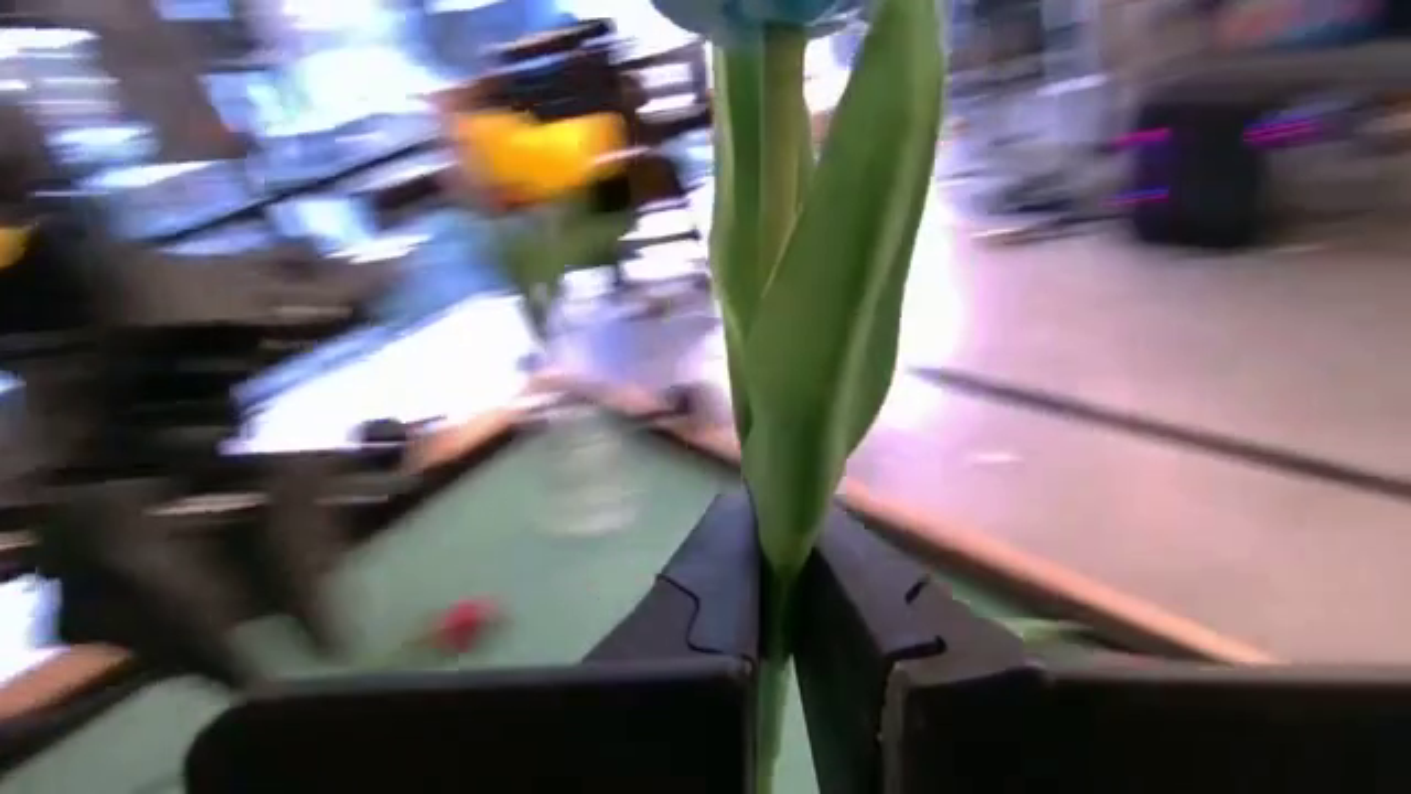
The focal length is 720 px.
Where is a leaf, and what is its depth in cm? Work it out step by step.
Pixel: (821, 340)
Opposite edges: (782, 258), (901, 305)
Apparent span = √((901 − 782)² + (305 − 258)²) = 128 px
Actual span ≈ 1.5 cm
Depth = focal length × actual span ÷ apparent span = 720 × 1.5 ÷ 128 = 8.4 cm
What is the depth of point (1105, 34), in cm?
278.6
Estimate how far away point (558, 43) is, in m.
2.207
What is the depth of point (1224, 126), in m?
2.292
